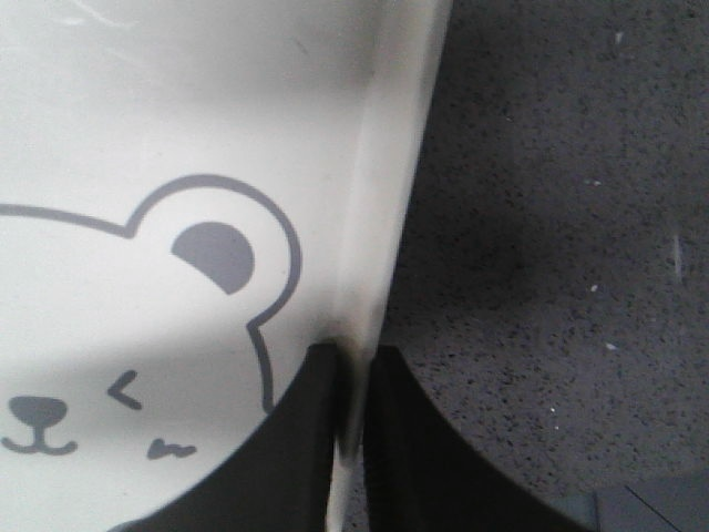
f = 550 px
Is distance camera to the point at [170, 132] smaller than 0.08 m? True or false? False
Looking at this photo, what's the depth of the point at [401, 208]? 103 mm
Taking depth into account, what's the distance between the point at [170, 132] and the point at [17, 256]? 41 mm
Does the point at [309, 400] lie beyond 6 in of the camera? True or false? False
